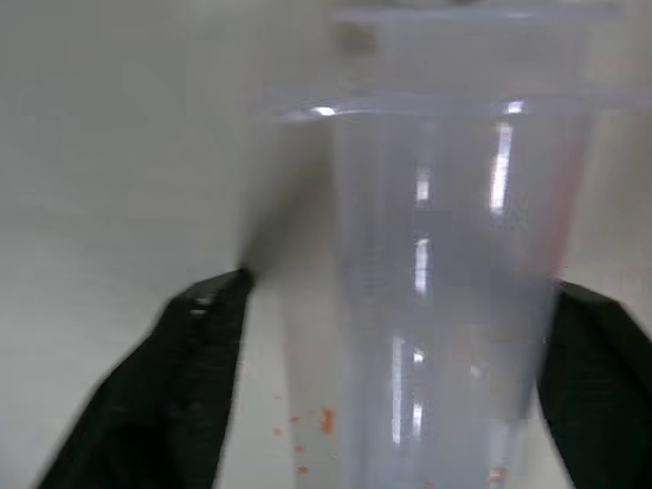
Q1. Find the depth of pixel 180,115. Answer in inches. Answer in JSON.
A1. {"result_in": 3.4}

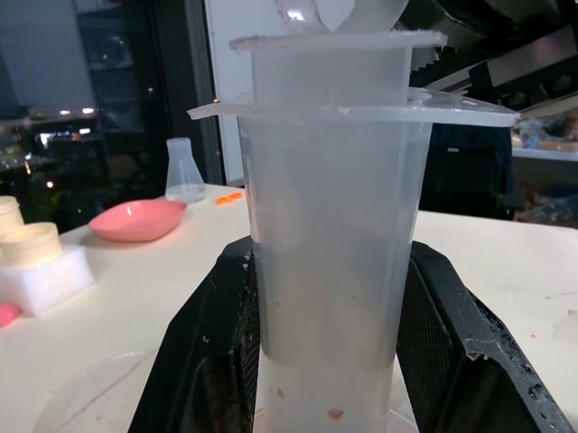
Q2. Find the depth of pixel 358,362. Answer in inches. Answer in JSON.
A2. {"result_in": 3.1}

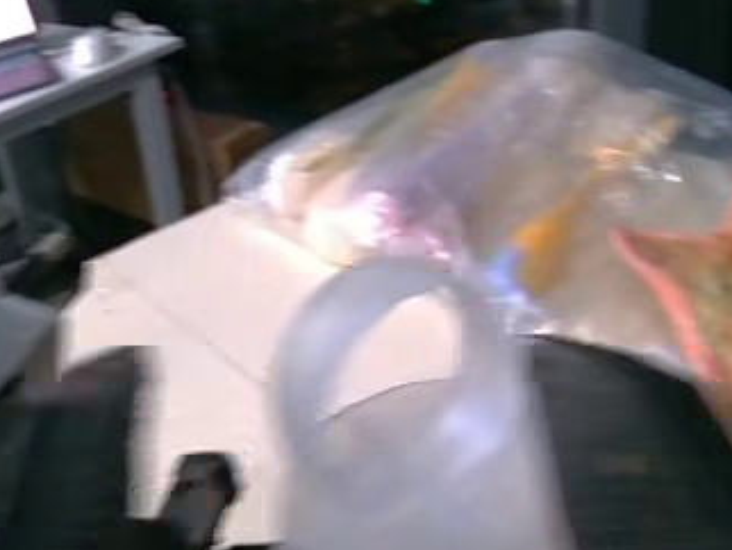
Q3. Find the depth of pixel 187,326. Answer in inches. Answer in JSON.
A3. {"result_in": 23.0}

